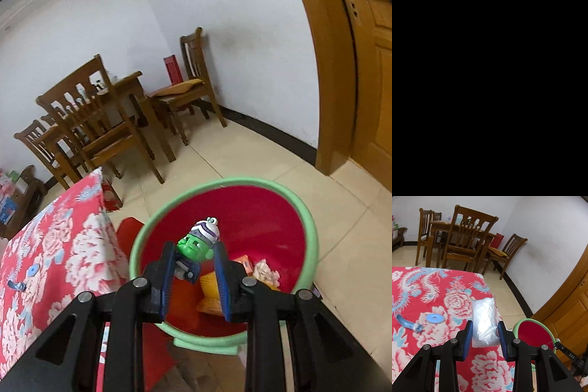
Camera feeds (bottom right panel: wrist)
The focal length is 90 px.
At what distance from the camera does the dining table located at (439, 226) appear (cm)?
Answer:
I'd say 71.1 centimeters.
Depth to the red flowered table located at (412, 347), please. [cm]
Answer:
Roughly 12.7 centimeters from the viewpoint.
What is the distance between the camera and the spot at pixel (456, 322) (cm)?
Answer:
About 23.2 centimeters from the camera.
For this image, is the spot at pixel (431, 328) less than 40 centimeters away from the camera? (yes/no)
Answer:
Yes
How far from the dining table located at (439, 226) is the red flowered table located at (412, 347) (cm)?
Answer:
roughly 111.6 centimeters
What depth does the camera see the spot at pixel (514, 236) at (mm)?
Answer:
I'd say 1523 millimeters.
